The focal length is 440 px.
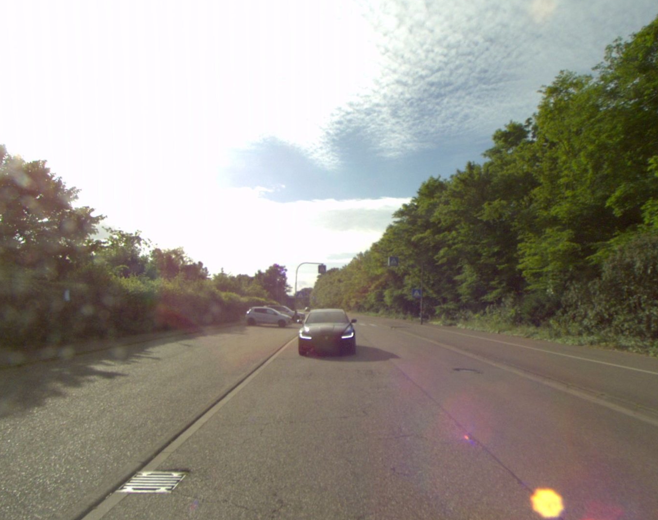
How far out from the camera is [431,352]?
18.2m

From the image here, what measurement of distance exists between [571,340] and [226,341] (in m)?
14.6

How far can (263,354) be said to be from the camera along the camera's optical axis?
15268 millimetres

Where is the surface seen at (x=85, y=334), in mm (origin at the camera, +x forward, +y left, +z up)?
(15895, 8896, -2736)

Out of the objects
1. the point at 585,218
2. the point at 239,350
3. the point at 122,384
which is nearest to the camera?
the point at 122,384

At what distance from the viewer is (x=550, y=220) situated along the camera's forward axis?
79.0 ft

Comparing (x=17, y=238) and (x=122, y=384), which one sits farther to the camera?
(x=17, y=238)

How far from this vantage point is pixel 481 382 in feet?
35.8

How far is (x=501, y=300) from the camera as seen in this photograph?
2868cm

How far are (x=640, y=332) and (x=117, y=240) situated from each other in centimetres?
3178

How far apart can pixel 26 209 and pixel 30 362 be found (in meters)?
13.0

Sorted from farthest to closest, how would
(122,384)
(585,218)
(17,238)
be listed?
(17,238), (585,218), (122,384)

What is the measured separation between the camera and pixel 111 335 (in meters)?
17.2

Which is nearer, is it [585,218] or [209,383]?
[209,383]

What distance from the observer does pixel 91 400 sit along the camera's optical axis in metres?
7.62

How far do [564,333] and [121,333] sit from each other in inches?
709

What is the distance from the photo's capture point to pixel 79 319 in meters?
15.4

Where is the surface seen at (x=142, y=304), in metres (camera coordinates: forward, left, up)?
(20.15, 8.57, -2.12)

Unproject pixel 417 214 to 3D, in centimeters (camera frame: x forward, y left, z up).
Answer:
(4111, -801, 397)

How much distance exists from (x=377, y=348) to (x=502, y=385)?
853 cm

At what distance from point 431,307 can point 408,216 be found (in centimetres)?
1227

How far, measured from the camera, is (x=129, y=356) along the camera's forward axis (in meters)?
13.5
